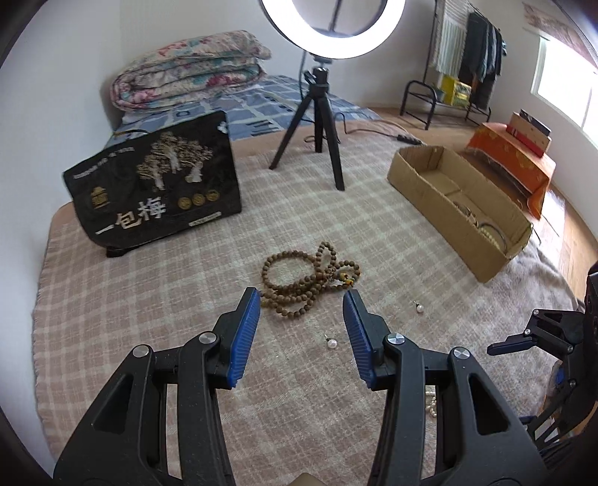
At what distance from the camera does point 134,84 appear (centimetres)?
approx. 60.5 cm
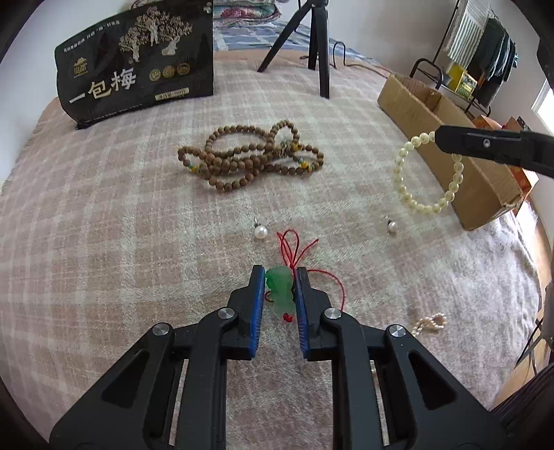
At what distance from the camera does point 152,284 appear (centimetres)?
approx. 11.8 cm
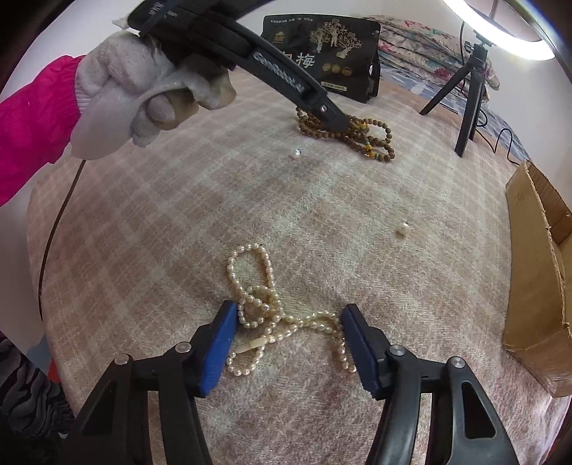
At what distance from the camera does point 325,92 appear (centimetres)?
approx. 10.0 cm
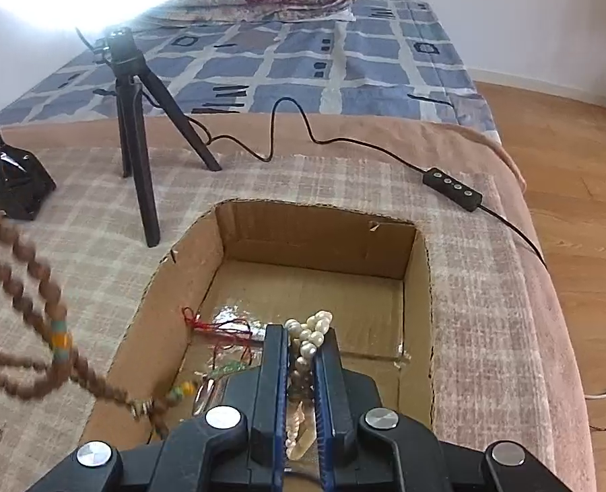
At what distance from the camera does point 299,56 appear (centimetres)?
approx. 78.3 cm
